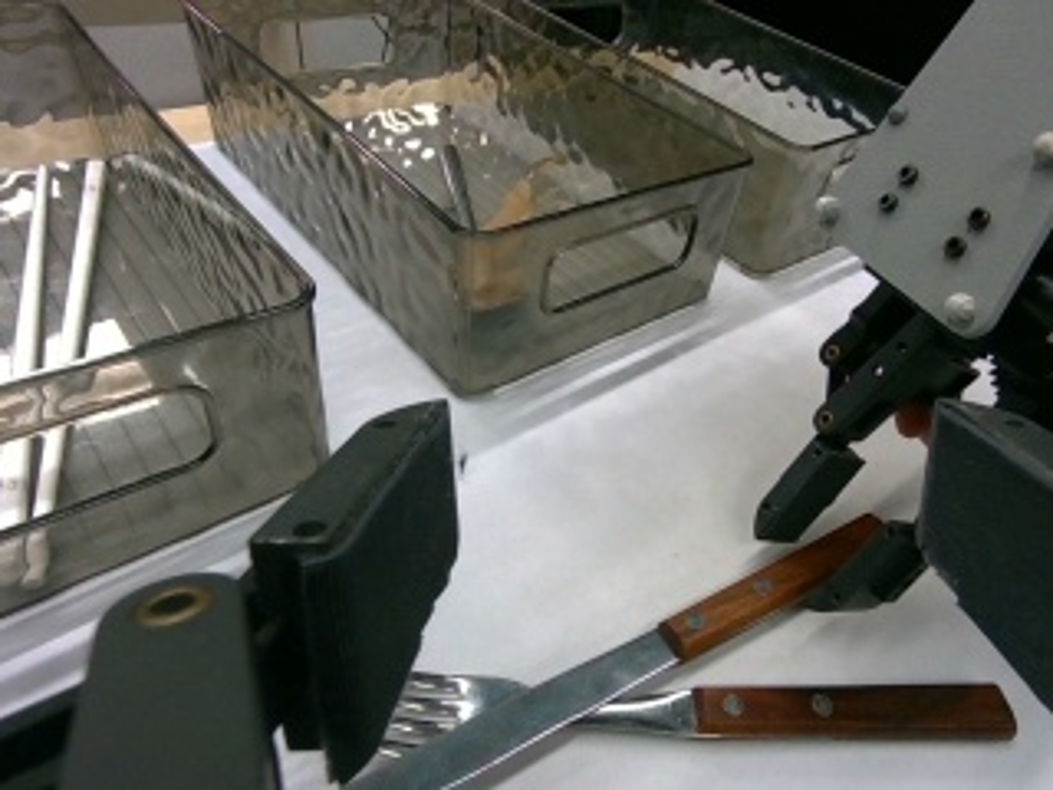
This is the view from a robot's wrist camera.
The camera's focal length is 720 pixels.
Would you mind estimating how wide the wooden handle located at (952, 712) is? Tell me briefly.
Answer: Best guess: 1.4 centimetres.
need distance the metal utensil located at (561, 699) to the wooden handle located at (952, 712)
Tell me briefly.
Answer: The distance is about 11.6 centimetres.
